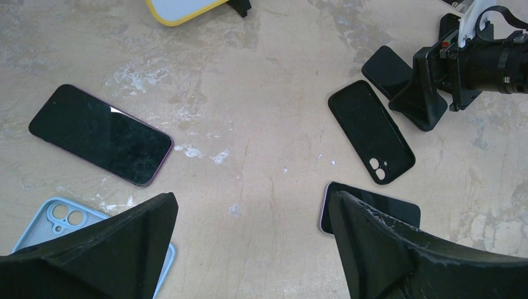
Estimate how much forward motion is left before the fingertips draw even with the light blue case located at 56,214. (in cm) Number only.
6.3
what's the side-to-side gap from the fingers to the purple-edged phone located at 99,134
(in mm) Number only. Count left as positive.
+189
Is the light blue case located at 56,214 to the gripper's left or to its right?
left
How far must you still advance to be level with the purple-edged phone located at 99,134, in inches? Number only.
5.7
